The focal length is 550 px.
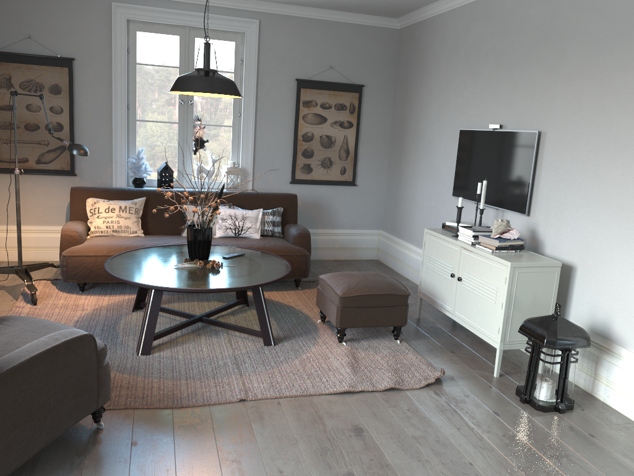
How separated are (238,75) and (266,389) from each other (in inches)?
148

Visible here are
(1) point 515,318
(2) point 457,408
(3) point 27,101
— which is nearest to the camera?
(2) point 457,408

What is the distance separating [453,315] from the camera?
4.00 meters

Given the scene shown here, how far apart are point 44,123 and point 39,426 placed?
3.92 m

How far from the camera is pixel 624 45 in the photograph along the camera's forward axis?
320cm

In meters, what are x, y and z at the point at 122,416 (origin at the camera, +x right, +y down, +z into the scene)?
(-0.98, 0.92, 2.77)

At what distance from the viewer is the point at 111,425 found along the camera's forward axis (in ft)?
8.80

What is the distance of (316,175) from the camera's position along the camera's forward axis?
20.4ft

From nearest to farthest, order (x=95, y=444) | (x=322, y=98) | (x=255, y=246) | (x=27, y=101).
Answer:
(x=95, y=444), (x=255, y=246), (x=27, y=101), (x=322, y=98)

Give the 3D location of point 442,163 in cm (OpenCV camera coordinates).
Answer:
(120, -67, 521)

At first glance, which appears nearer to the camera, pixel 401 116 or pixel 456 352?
pixel 456 352

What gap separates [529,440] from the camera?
2790 mm

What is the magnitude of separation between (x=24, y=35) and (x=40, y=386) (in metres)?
4.21

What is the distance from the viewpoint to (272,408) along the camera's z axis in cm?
295

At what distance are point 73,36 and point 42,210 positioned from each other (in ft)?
5.68

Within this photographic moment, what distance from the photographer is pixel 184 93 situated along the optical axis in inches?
153

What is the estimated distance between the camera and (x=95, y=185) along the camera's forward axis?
560 centimetres

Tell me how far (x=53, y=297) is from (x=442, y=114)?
3781mm

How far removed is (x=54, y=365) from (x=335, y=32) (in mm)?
4791

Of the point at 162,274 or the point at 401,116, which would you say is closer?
the point at 162,274

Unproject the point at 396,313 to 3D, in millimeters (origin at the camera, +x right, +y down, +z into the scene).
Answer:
(561, 560, 3869)

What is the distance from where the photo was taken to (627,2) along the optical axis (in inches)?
125
